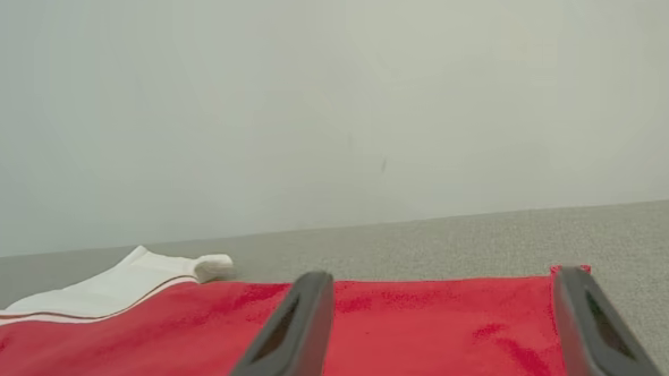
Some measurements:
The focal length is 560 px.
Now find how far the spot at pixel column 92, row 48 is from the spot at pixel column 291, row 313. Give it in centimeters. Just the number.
68.8
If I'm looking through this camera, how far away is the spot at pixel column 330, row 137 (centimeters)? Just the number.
66.6
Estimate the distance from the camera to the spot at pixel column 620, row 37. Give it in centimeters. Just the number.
53.3
